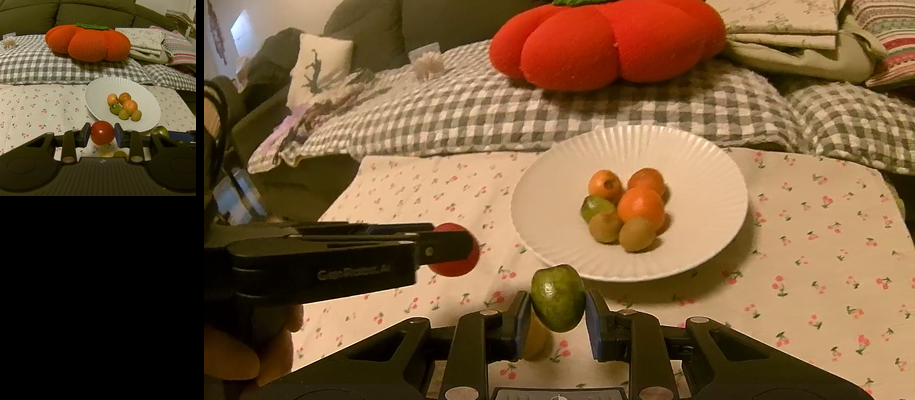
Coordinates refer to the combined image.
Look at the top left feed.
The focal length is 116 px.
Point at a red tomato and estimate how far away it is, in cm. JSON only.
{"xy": [102, 134], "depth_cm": 14.3}
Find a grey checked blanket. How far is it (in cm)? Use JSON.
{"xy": [26, 66], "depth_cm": 31.4}
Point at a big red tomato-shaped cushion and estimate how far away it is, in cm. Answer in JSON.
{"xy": [88, 43], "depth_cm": 32.9}
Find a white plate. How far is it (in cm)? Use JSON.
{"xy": [97, 93], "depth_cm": 32.6}
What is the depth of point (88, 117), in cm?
28.0
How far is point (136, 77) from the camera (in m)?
0.432
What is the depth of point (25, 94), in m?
0.292
